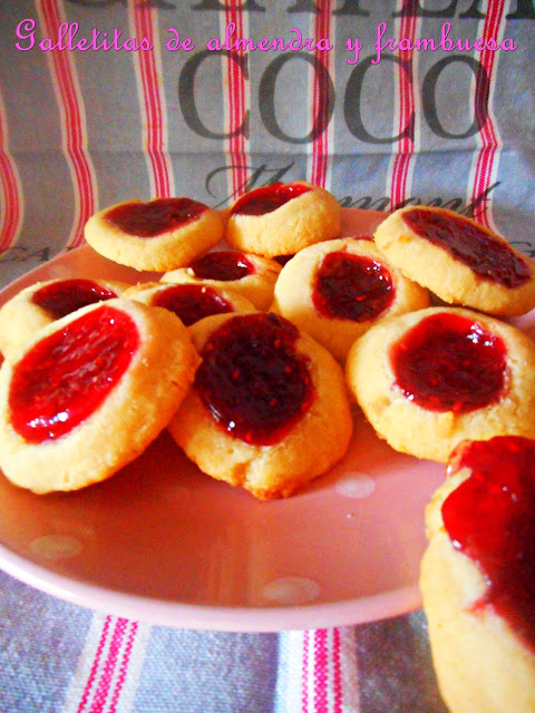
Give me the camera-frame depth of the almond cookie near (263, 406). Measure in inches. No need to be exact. ~9 inches
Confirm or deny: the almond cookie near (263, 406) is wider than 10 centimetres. no
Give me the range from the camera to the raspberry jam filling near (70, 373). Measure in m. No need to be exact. ~0.22 metres
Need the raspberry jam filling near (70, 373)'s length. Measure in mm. ~39 millimetres
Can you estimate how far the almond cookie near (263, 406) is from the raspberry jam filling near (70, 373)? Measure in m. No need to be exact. ~0.05 metres
